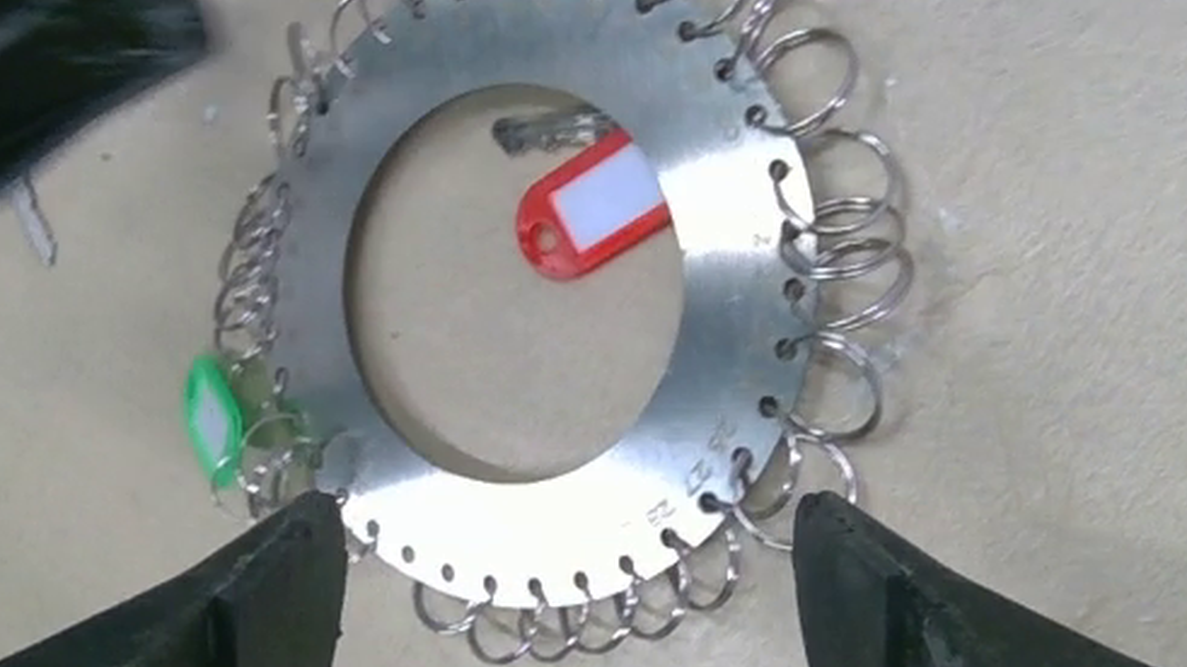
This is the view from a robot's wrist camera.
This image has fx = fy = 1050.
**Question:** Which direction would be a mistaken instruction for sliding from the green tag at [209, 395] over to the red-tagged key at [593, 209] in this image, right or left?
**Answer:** Left

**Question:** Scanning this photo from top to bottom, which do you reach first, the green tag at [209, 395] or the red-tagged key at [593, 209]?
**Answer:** The red-tagged key

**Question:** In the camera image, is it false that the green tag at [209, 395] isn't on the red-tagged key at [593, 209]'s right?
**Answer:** No

